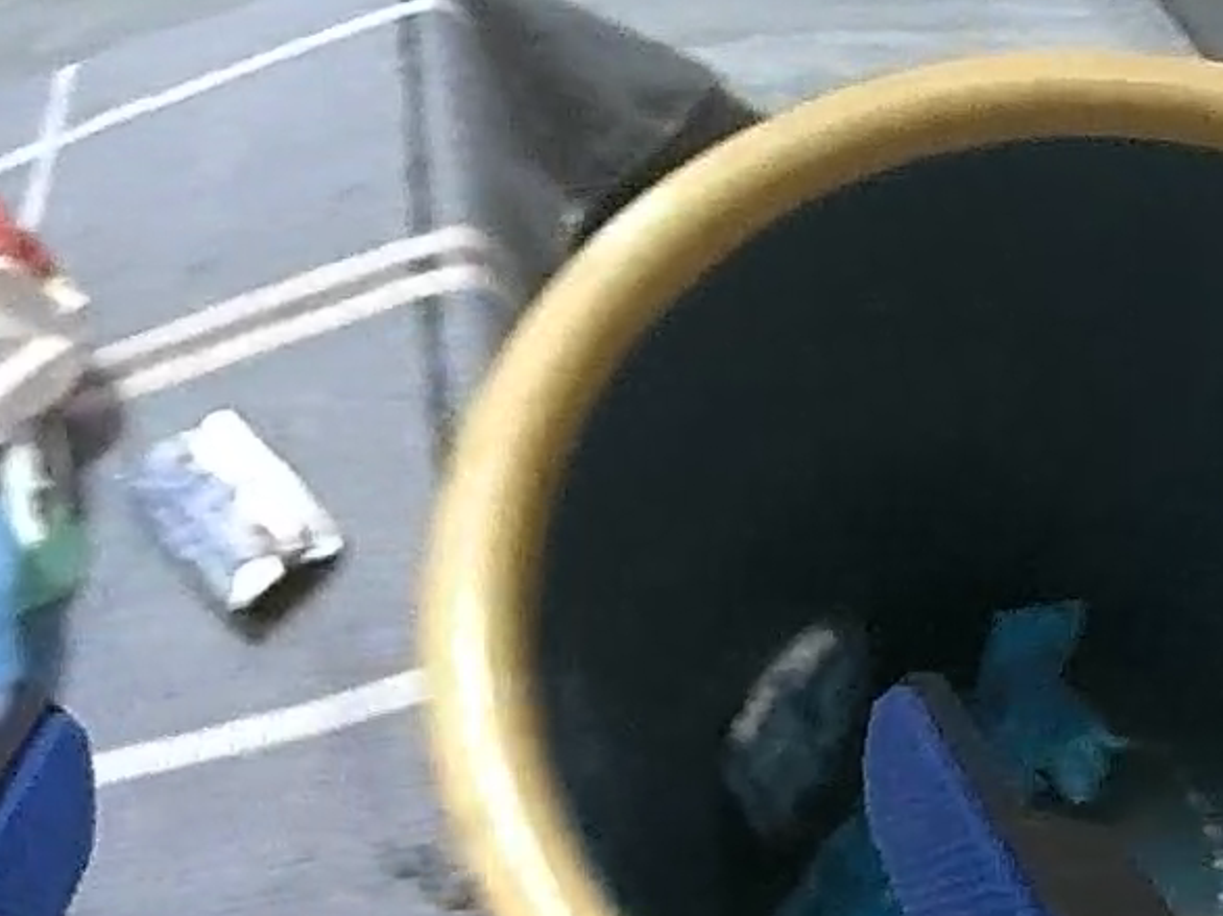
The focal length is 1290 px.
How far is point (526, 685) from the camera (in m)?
0.21
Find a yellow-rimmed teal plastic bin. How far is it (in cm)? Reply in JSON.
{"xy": [1186, 345], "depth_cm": 29.7}
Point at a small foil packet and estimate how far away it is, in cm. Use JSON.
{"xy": [224, 495], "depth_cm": 28.5}
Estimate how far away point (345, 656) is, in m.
0.26
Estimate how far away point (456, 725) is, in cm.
20.7
